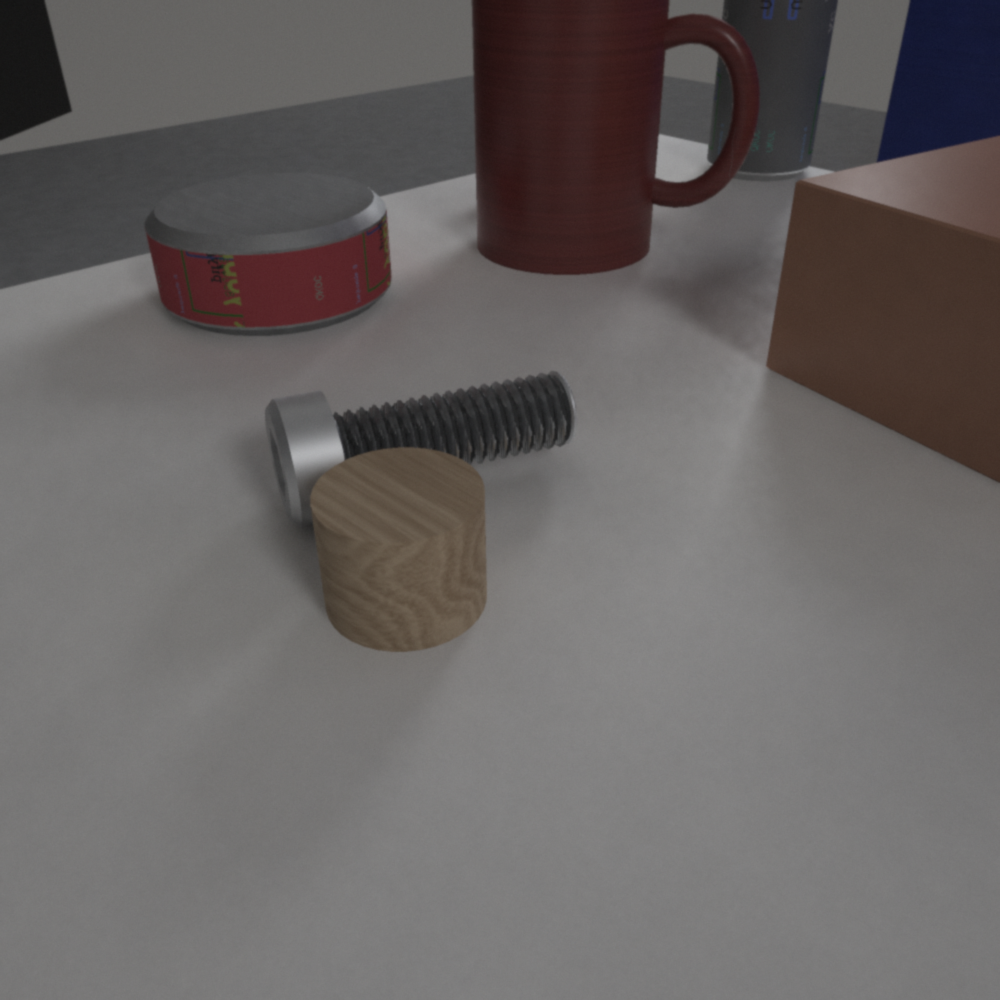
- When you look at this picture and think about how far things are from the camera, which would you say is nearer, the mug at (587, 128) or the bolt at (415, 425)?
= bolt
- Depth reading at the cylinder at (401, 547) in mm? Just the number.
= 178
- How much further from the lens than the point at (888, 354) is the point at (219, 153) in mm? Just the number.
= 3883
